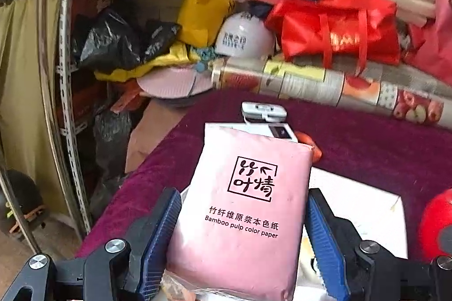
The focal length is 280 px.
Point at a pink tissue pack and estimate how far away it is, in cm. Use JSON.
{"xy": [235, 242], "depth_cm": 9.0}
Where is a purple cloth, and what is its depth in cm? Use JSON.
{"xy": [413, 161], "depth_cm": 48.9}
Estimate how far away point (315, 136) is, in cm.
54.1
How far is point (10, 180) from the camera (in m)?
0.739
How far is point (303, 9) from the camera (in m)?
0.740
